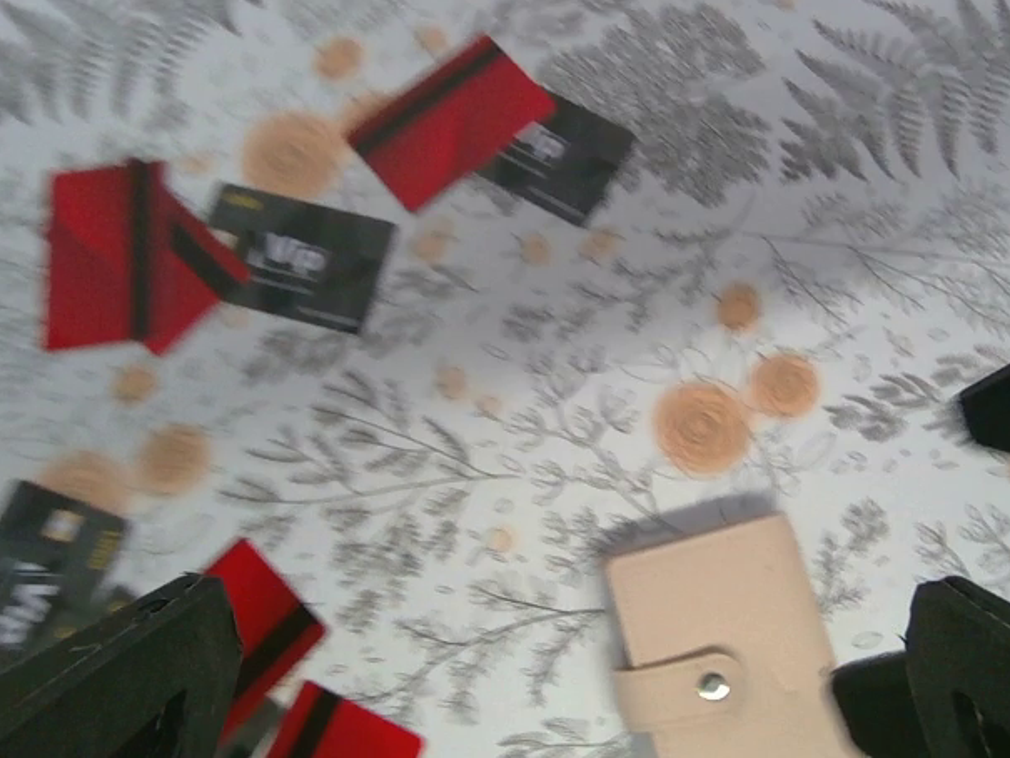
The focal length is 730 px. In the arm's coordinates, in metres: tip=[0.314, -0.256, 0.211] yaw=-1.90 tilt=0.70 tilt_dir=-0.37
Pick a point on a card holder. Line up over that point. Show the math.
Card holder: at (718, 635)
Going straight down, the gripper lands at: (562, 574)
Error right in the image: about 0.057 m
Error up in the image: about -0.023 m
Image right, in the arm's axes = (cos(yaw), sin(yaw)) = (cos(-1.90), sin(-1.90)) = (-0.323, -0.946)
Image up, in the arm's axes = (-sin(yaw), cos(yaw)) = (0.946, -0.323)
Move = error right * image right + error up * image up = 0.057 * (-0.323, -0.946) + (-0.023) * (0.946, -0.323) = (-0.040, -0.046) m
New position = tip + move = (0.314, -0.256) + (-0.040, -0.046) = (0.274, -0.302) m
Distance to move = sqrt((-0.040)^2 + (-0.046)^2) = 0.061 m
Already lined up (within 0.02 m)? 0.061 >= 0.02, so no
